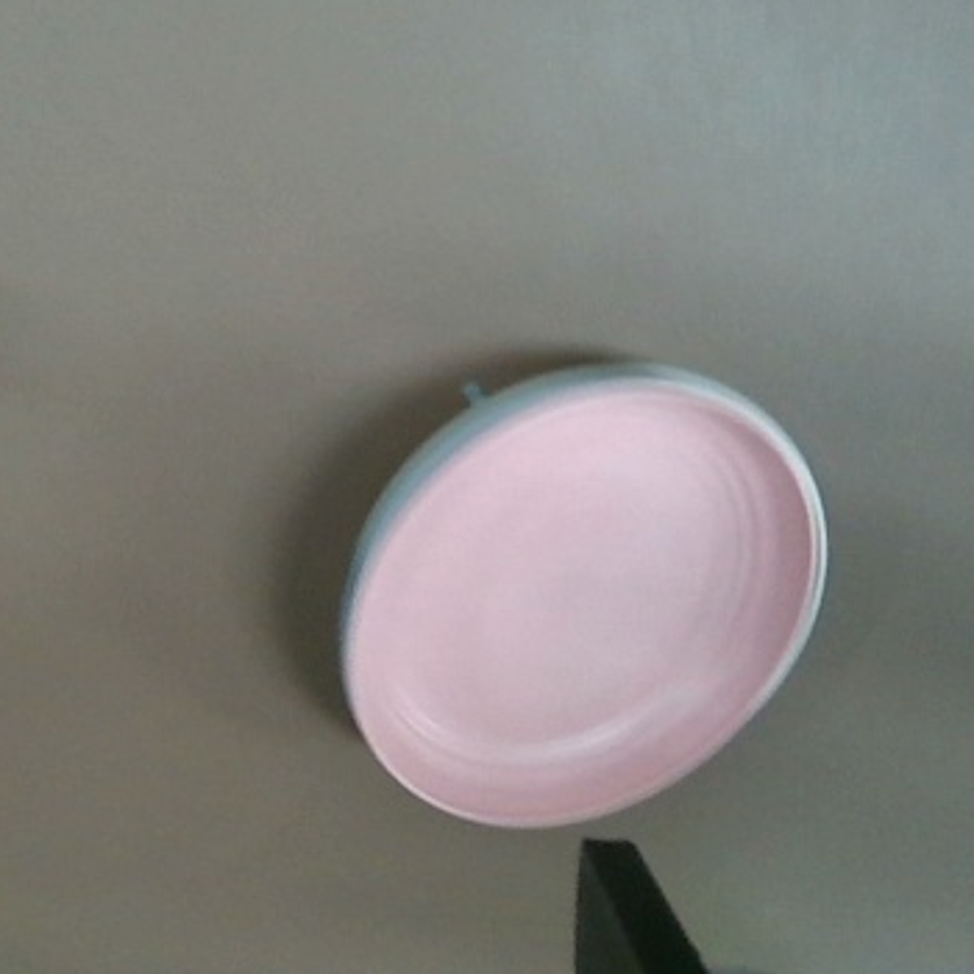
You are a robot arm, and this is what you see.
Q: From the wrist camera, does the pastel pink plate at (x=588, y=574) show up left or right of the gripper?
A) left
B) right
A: B
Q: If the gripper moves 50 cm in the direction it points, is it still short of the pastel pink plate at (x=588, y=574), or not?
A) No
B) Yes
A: A
